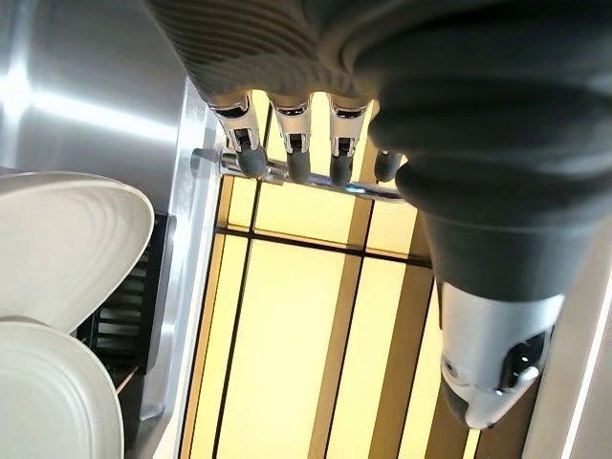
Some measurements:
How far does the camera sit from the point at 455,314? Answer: 0.068m.
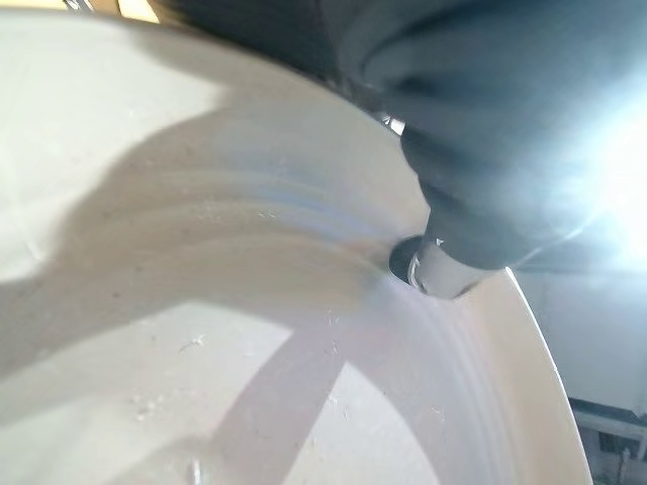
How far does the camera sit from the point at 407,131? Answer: 0.100m.
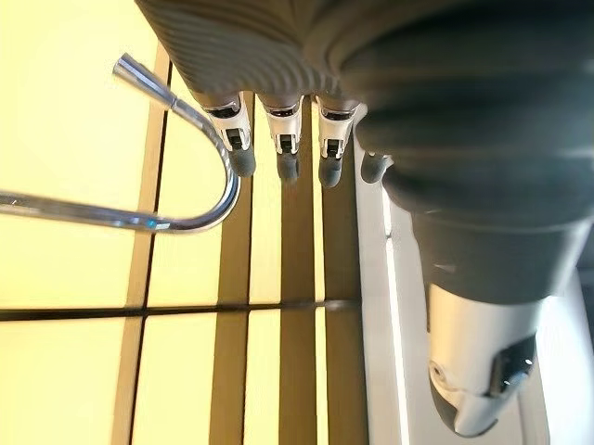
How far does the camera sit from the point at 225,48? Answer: 0.073m.
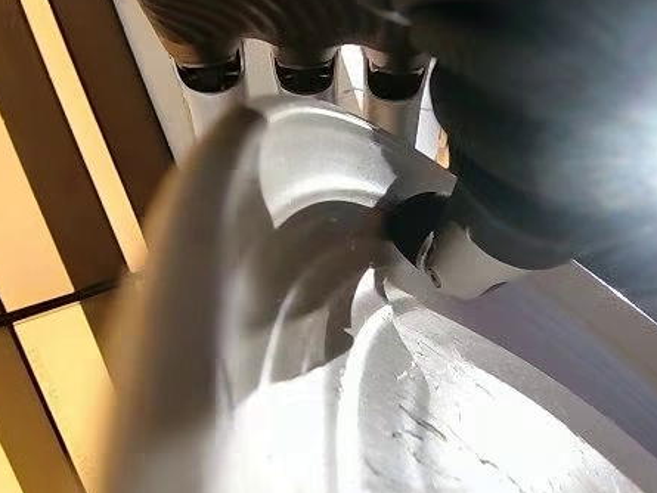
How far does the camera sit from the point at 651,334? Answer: 0.156m.
